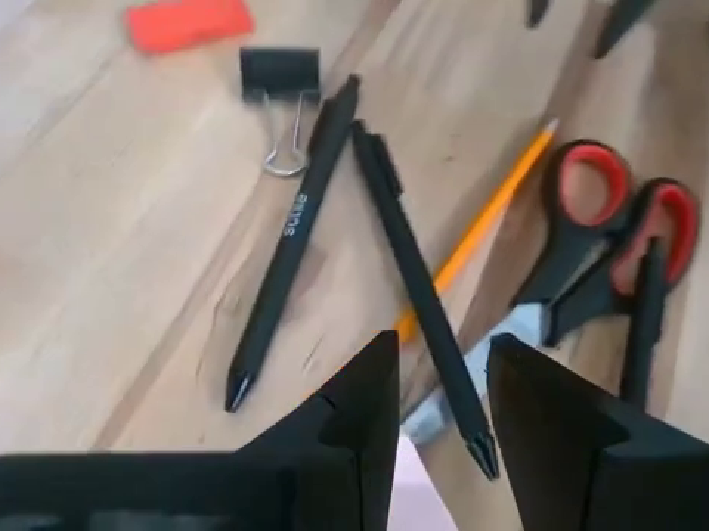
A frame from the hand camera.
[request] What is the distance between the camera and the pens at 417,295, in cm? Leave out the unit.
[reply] 16.7
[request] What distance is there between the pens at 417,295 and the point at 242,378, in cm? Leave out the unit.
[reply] 6.4
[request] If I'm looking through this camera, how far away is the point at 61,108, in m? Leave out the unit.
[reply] 0.196
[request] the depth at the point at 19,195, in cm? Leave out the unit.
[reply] 18.2
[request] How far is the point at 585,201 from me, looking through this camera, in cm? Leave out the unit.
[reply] 20.0
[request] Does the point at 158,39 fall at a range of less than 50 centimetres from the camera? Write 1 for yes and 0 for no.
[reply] 1
